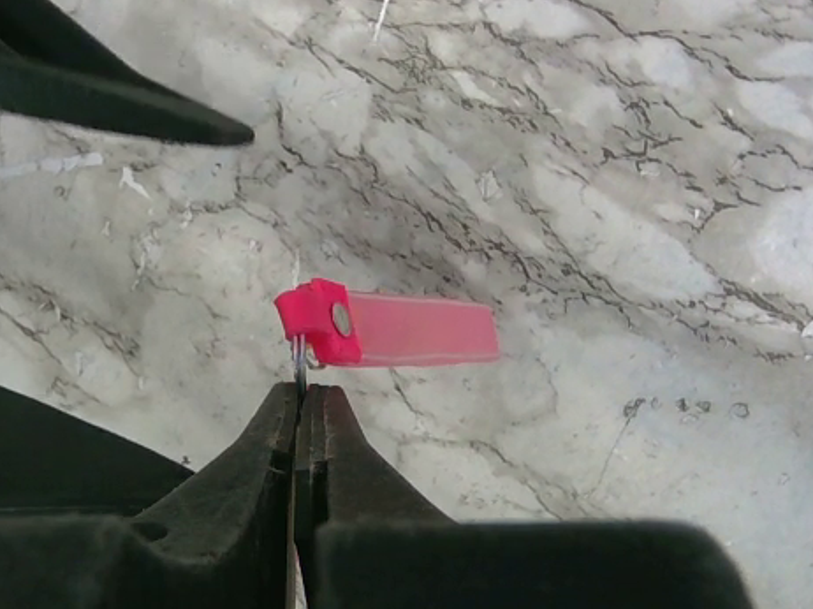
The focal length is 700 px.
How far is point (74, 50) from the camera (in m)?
0.13
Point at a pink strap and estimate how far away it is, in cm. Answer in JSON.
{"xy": [352, 328], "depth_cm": 14.9}
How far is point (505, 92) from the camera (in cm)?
25.5
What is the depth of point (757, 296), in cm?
23.9
